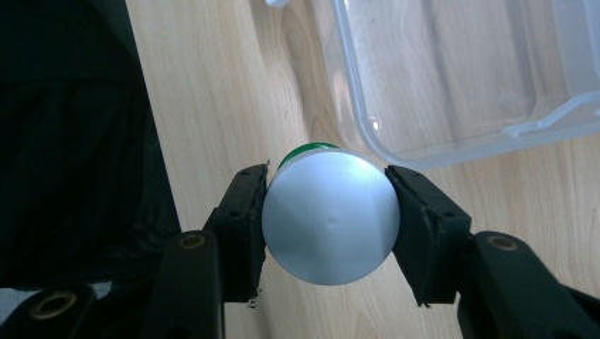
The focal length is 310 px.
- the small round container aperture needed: 39 millimetres
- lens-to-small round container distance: 85 millimetres
